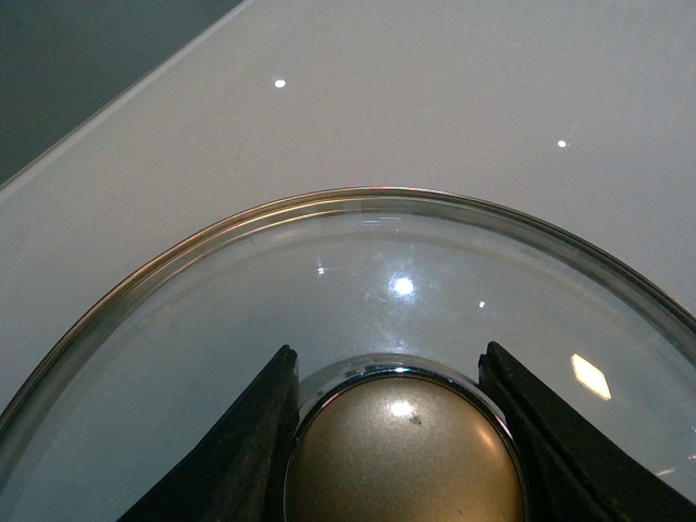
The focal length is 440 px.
Compared with the point at (601, 228), the point at (501, 104) is farther from the lens by 6.2 cm.
In camera coordinates, the point at (467, 488) has a depth of 7.1 cm.
The depth of the point at (230, 485) is 6.1 cm.
